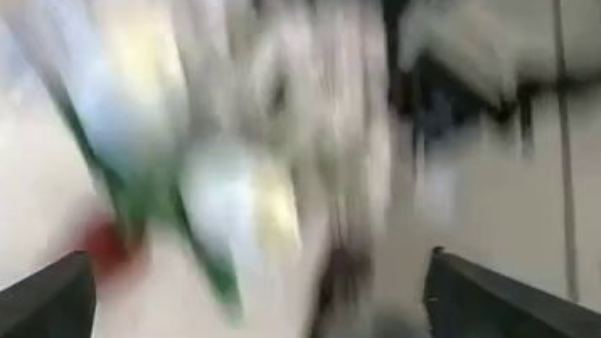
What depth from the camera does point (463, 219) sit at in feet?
7.459

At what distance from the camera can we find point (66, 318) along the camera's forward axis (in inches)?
3.31

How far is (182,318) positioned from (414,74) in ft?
2.000

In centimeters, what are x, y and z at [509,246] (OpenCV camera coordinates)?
(84.1, 32.1, 239.1)

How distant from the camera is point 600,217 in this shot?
2.575 meters

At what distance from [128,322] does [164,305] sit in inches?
1.42

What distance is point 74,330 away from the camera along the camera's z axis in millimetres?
88

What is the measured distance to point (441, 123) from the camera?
0.977 meters

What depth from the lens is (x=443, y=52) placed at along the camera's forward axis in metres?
0.906

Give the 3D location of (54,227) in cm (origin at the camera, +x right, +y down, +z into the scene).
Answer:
(-20.2, 4.8, 42.1)

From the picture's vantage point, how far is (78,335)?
9.0 centimetres

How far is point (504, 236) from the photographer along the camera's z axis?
240.1 cm

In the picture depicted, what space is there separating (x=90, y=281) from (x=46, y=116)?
1.347 feet

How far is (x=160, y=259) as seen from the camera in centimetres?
47.2

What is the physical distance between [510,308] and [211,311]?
426 millimetres

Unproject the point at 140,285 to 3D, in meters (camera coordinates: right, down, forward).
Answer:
(-0.137, 0.099, 0.450)
